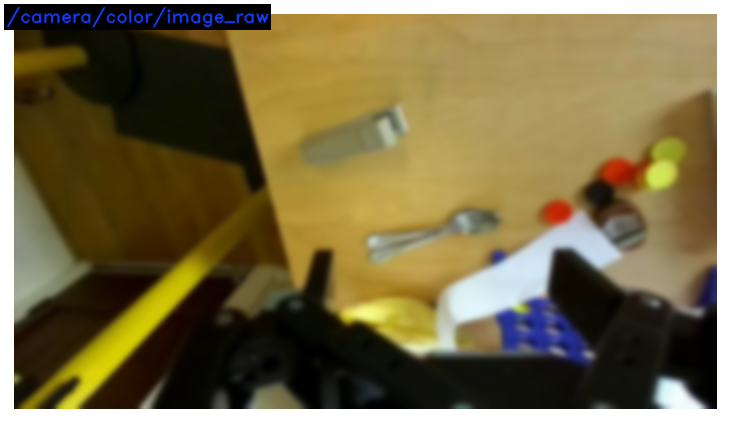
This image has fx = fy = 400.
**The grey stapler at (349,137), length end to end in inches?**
5.5 inches or so.

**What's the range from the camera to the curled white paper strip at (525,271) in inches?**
It's roughly 20.7 inches from the lens.

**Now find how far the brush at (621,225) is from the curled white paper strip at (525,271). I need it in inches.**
I get 4.9 inches.

